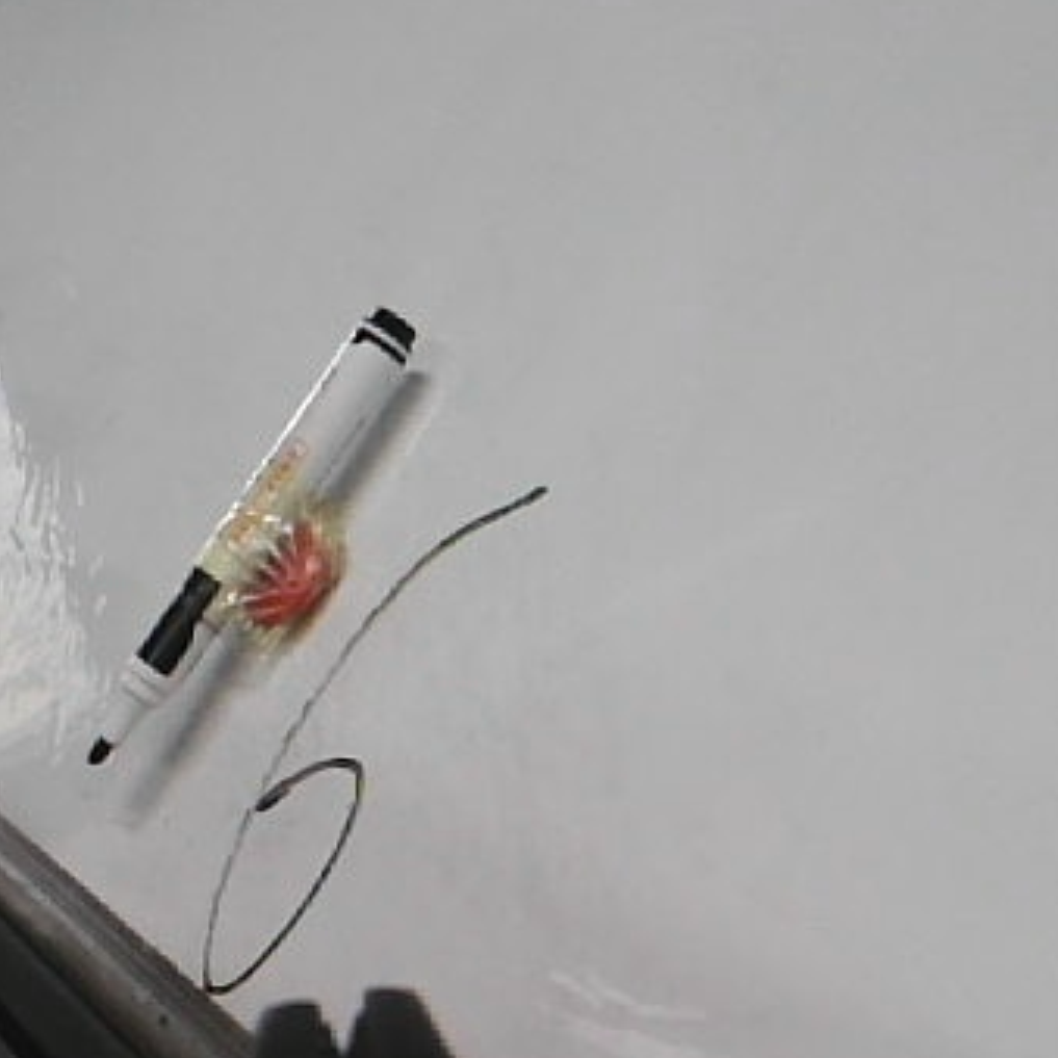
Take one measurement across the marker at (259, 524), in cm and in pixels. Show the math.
Physical size ~ 14.1 cm
Edge pixels: (91, 762), (404, 319)
Apparent size = sqrt((404 - 91)**2 + (762 - 319)**2) = 542 px
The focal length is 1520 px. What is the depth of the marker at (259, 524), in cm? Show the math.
Depth = focal length * physical size / apparent size = 1520 * 14.1 / 542 = 39.5 cm
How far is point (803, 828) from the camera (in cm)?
27.4
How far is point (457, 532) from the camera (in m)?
0.370
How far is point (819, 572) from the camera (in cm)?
29.3
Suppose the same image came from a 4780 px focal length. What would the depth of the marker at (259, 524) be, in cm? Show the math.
Depth = focal length * physical size / apparent size = 4780 * 14.1 / 542 = 124.4 cm
